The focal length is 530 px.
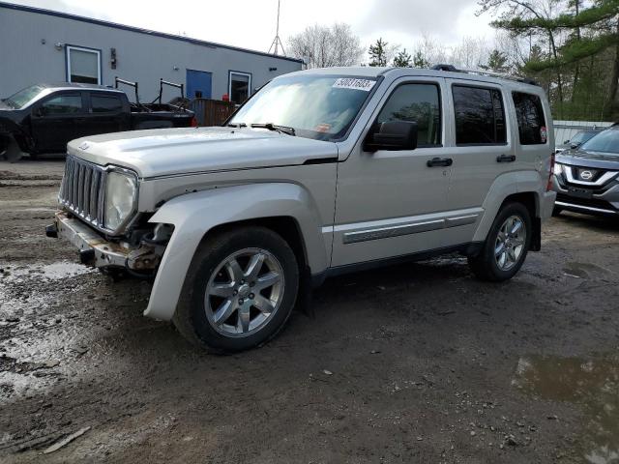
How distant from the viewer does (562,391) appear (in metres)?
3.43

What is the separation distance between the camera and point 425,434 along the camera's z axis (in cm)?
283

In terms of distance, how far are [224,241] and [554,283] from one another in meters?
4.06

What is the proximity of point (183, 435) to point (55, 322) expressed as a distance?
169 cm

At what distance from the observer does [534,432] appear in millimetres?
2920

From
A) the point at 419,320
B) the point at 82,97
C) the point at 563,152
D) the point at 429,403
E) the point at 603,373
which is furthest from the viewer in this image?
the point at 82,97

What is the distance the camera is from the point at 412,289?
16.9 feet

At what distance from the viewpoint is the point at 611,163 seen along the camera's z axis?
8.73 metres

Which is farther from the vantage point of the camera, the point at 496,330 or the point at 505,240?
the point at 505,240

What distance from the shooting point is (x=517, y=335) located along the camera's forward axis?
14.0 ft

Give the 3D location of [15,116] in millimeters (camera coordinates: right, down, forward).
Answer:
(-5996, -2361, 10820)

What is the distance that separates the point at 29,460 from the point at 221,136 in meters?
2.33

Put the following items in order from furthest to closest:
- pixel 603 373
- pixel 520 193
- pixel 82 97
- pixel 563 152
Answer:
1. pixel 82 97
2. pixel 563 152
3. pixel 520 193
4. pixel 603 373

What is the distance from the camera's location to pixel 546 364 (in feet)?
12.4

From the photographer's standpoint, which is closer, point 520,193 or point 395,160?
point 395,160

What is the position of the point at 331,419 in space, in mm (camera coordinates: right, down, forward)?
(119, 1027, 2906)

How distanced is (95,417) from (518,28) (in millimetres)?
29001

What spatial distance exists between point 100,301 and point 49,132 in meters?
8.58

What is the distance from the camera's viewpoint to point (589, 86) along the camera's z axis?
2891 cm

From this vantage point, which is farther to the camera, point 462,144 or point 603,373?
point 462,144

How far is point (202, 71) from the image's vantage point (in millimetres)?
19391

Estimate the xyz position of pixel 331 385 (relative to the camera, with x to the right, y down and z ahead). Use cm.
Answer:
(13, 94, 326)

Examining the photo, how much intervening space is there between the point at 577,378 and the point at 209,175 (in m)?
2.82
